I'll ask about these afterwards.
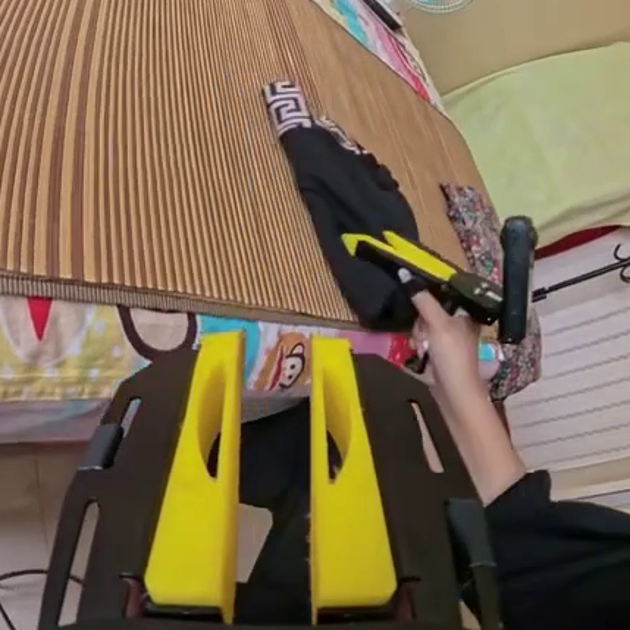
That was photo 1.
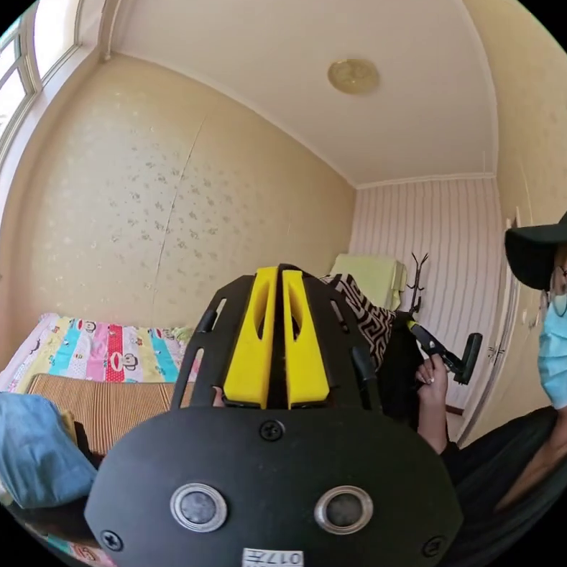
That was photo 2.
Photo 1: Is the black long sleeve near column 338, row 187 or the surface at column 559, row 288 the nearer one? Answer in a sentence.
It looks like the black long sleeve near column 338, row 187 is nearer.

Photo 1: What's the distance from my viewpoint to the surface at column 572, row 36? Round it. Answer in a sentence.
It's about 70 in away.

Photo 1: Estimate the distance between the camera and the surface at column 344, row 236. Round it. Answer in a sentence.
The camera is 19 in from the surface at column 344, row 236.

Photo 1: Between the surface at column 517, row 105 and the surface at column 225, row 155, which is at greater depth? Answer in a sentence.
The surface at column 517, row 105 is deeper.

